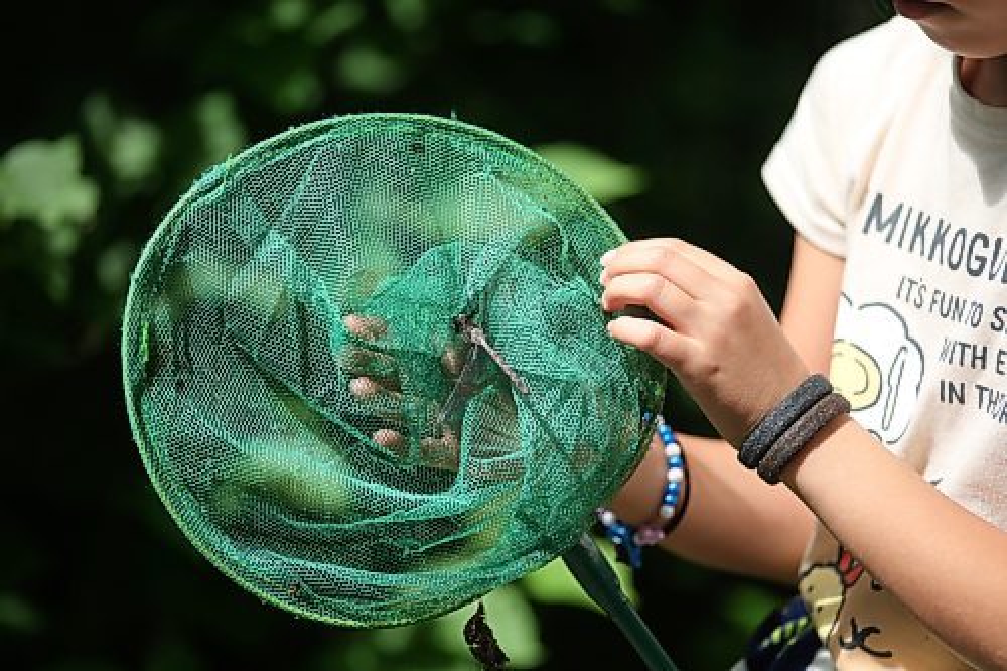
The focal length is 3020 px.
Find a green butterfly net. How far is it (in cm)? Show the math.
Pixel: (421, 301)
Edges: (127, 301), (647, 434)
Size in pixels = √((647 − 127)² + (434 − 301)²) = 537 px
Real size ≈ 23.6 cm
Depth = focal length × real size ÷ size in pixels = 3020 × 23.6 ÷ 537 = 132.7 cm
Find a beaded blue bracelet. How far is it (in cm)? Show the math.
Pixel: (665, 512)
Edges: (623, 561), (681, 448)
Size in pixels = √((681 − 623)² + (561 − 448)²) = 127 px
Real size ≈ 6.2 cm
Depth = focal length × real size ÷ size in pixels = 3020 × 6.2 ÷ 127 = 147.4 cm
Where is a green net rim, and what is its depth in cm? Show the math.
Pixel: (218, 182)
Edges: (210, 561), (399, 113)
Size in pixels = √((399 − 210)² + (561 − 113)²) = 486 px
Real size ≈ 21.1 cm
Depth = focal length × real size ÷ size in pixels = 3020 × 21.1 ÷ 486 = 131.1 cm
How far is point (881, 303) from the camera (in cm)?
140.0
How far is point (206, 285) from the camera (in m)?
1.336
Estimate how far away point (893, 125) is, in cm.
142.8
